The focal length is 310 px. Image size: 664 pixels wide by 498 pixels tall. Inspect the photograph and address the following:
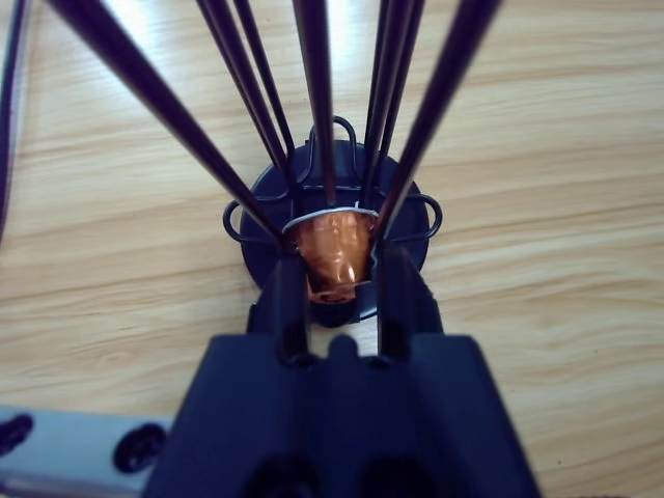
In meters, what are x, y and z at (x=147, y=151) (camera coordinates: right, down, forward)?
(-0.120, -0.070, 0.191)

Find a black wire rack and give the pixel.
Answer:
(260, 250)

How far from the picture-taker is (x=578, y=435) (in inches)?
6.95

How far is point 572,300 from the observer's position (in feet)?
0.613

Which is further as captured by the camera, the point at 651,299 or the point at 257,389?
the point at 651,299

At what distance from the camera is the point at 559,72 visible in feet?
0.680

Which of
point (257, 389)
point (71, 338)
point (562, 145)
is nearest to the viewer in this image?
point (257, 389)

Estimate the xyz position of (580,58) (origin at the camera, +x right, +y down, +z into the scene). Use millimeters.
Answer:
(167, -144, 209)

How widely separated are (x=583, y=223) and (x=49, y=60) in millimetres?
367

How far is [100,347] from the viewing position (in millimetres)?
175

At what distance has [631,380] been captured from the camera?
0.596 feet

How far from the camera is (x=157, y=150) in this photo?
7.51 inches

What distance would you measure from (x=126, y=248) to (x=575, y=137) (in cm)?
29.3

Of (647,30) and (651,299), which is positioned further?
(647,30)

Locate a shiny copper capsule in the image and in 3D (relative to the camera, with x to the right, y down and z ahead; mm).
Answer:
(334, 250), at (-2, -5, 105)

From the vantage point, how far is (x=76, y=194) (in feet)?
0.610

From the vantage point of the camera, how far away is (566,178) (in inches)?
7.76

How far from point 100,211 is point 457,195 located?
21.9 cm

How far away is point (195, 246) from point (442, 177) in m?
0.158
